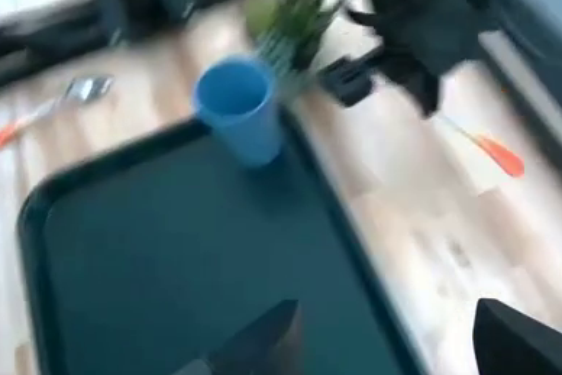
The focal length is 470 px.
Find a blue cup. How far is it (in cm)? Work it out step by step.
Position in the image: (233, 90)
Endpoints: (229, 58), (243, 164)
Apparent span = √((243 − 229)² + (164 − 58)²) = 107 px
Physical span ≈ 11.7 cm
Depth = focal length × physical span / apparent span = 470 × 11.7 / 107 = 51.4 cm
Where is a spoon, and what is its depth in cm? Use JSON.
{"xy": [89, 87], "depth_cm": 64.5}
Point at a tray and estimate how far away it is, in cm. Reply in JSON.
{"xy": [173, 239], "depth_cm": 53.7}
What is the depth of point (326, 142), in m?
0.57
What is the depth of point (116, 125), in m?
0.61
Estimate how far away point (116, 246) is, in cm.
54.0
